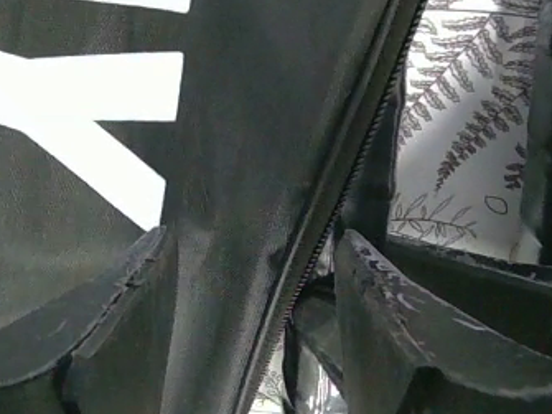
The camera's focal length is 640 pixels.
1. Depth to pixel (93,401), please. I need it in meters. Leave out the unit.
0.080
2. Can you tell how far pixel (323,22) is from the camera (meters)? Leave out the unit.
0.144
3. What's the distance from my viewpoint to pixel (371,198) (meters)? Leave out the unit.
0.153
